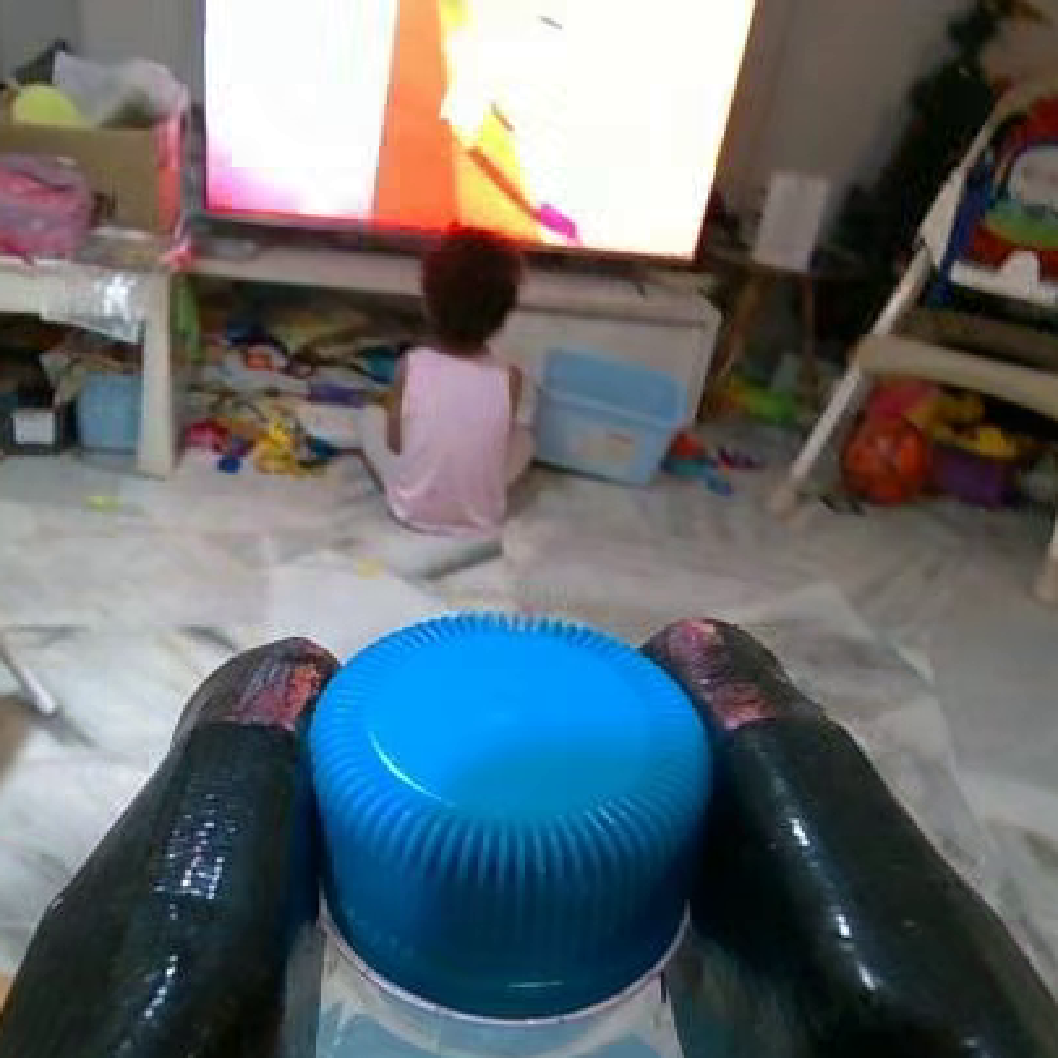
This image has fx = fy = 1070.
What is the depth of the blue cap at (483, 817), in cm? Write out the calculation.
True span ≈ 2.6 cm
Opposite edges: (320, 817), (701, 817)
Span in pixels = 701 − 320 = 381 px
Distance = focal length × true span / span in pixels = 1070 × 2.6 / 381 = 7.3 cm
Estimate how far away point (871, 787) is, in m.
0.072
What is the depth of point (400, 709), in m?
0.076
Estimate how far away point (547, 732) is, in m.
0.074
